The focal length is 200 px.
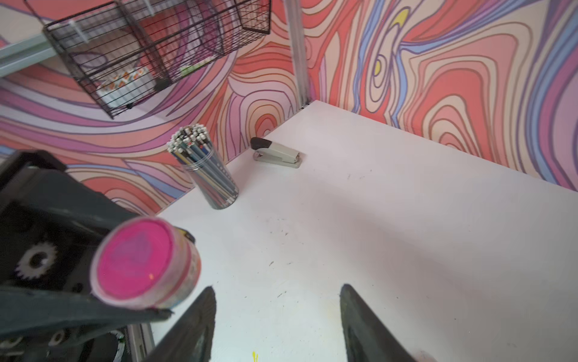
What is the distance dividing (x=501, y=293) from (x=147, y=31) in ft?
2.493

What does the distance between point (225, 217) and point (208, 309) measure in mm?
422

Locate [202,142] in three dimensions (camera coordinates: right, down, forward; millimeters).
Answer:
(-154, -70, 405)

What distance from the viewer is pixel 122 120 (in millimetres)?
483

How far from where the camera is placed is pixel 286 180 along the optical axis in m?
0.525

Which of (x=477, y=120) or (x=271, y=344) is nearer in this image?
(x=271, y=344)

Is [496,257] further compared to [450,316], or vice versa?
[496,257]

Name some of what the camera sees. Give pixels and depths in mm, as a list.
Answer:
- lid [134,260]: 79 mm

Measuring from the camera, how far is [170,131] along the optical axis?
21.83 inches

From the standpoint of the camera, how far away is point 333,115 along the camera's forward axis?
2.173 feet

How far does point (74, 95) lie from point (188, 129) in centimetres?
24.9

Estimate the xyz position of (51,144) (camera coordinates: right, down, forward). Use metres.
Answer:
(-0.481, -0.072, 0.426)

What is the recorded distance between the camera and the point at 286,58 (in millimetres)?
674

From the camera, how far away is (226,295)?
37.7cm

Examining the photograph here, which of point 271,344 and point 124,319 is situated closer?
point 124,319

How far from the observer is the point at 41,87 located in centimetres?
38.6

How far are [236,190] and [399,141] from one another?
0.436 m

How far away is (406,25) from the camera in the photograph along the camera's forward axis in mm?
434
